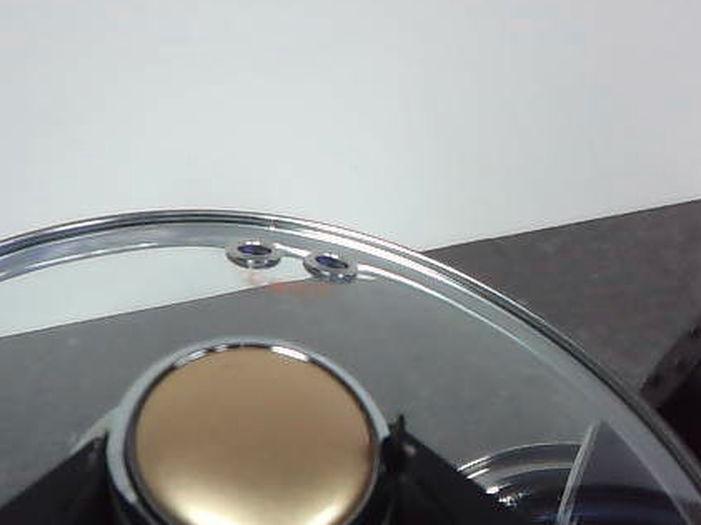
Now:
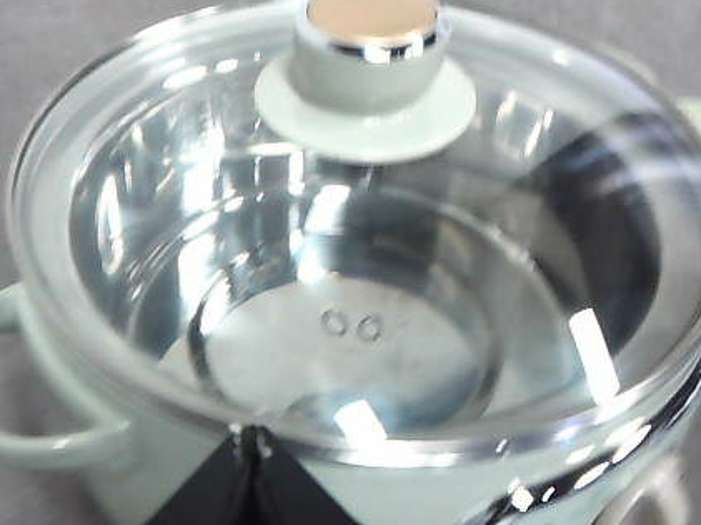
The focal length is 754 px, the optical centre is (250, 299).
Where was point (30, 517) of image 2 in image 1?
out of view
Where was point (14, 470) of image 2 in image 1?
out of view
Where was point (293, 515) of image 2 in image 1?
on the gripper
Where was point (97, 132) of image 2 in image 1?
out of view
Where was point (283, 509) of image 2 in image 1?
on the gripper
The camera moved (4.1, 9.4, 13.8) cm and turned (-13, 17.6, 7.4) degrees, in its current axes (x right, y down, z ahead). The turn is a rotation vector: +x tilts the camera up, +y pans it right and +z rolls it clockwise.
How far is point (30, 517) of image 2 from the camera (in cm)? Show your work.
In image 1: out of view, so can't triangulate
Depth ≈ 32.9 cm
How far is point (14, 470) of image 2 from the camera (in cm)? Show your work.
In image 1: out of view, so can't triangulate
Depth ≈ 34.5 cm
